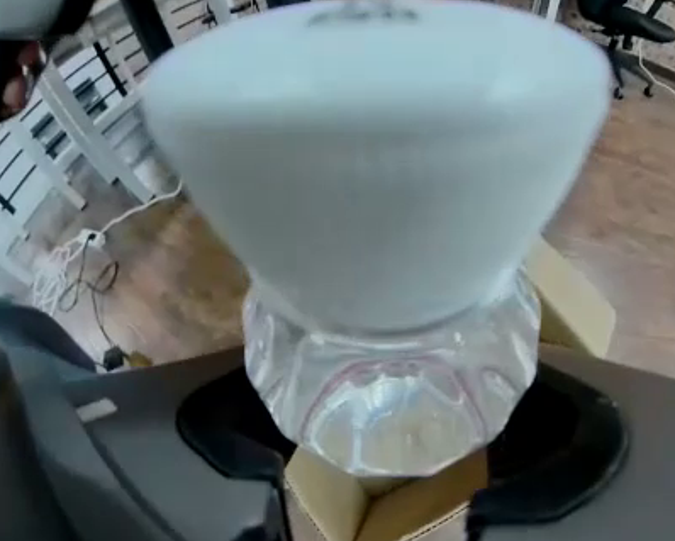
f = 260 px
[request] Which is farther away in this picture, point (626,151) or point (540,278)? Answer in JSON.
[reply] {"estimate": "point (626,151)"}
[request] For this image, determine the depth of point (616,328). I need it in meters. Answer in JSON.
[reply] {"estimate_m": 0.38}
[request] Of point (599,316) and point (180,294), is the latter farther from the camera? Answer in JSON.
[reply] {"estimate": true}
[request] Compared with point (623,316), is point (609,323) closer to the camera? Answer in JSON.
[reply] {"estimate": true}
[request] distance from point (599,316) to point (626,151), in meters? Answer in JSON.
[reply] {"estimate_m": 0.89}
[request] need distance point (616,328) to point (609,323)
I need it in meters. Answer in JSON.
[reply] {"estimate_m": 0.24}
